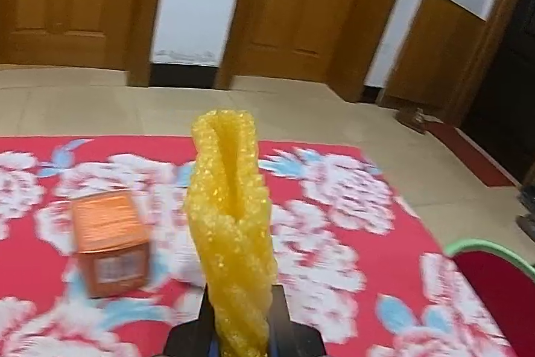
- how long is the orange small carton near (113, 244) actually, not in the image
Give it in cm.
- 6.7 cm.
